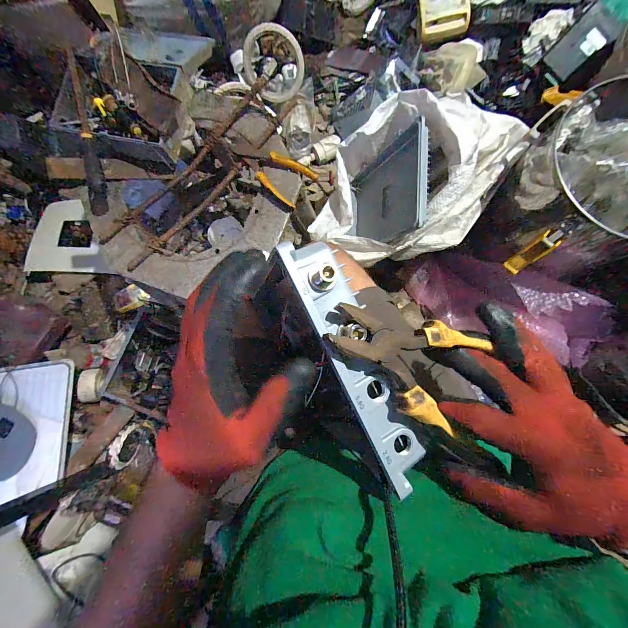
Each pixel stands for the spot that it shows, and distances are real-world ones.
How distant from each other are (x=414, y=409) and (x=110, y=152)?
2.168 feet

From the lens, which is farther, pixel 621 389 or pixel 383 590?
pixel 621 389

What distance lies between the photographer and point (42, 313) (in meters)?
0.810

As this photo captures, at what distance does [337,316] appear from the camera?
224 mm

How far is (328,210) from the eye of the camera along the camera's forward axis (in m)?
0.721

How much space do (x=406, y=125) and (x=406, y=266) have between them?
0.362 m

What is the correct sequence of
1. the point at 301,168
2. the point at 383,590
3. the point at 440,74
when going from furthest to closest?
1. the point at 440,74
2. the point at 301,168
3. the point at 383,590

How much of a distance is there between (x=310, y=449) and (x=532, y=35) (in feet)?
3.698

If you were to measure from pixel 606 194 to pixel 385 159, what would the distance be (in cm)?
40.9

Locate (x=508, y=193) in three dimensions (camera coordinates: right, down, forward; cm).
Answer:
(42.8, -26.6, 64.0)

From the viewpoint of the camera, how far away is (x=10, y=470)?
0.656 m

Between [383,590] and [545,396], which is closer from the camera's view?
[383,590]

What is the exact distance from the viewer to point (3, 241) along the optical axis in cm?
97.2

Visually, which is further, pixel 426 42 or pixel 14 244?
pixel 14 244

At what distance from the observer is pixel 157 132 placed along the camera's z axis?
0.502 metres

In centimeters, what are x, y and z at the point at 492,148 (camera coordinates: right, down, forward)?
(34.6, -32.0, 56.2)

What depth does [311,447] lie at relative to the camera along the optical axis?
21.2cm

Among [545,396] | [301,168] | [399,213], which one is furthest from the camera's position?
[399,213]

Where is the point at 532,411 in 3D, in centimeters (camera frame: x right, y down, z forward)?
(16.1, 7.2, 21.4)

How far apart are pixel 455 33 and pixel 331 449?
3.596ft

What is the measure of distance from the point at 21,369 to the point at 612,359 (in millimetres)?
1451

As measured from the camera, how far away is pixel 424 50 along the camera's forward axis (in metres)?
0.801

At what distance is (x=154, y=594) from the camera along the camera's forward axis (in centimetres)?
20.0
